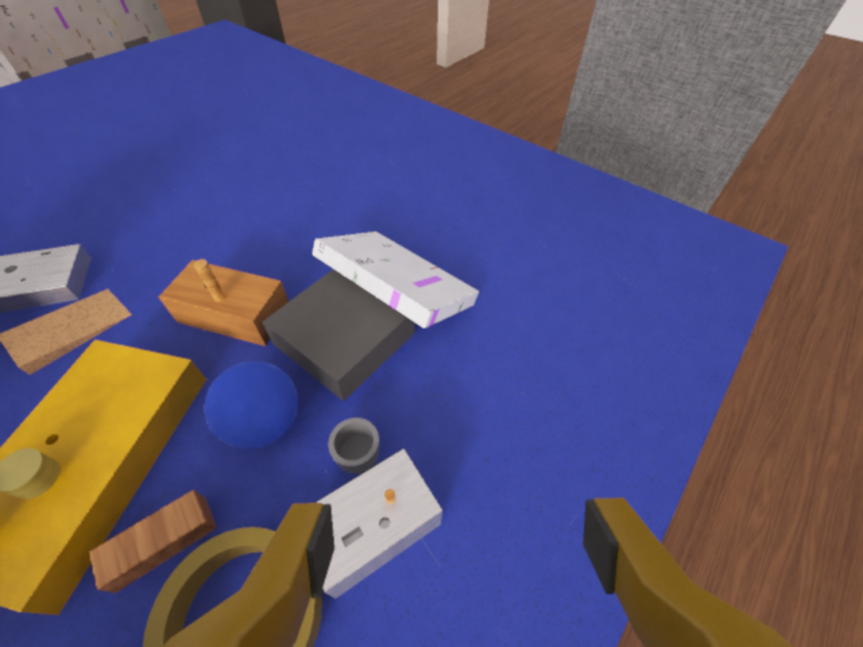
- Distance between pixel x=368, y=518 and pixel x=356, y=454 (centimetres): 7
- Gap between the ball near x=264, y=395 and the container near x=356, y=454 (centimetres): 3
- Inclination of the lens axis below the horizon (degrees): 52
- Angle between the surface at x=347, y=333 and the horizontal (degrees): 0
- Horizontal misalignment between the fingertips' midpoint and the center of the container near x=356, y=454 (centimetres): 11
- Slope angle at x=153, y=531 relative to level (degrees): 0
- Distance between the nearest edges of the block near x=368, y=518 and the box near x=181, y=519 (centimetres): 6
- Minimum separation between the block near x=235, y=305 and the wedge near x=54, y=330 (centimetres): 5
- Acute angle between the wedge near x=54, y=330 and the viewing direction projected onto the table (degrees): 39
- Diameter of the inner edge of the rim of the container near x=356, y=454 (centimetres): 3
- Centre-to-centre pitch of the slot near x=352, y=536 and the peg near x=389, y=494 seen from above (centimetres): 3
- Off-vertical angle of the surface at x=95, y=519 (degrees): 0
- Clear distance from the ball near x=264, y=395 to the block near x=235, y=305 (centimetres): 5
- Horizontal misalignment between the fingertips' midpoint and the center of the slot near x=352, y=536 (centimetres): 6
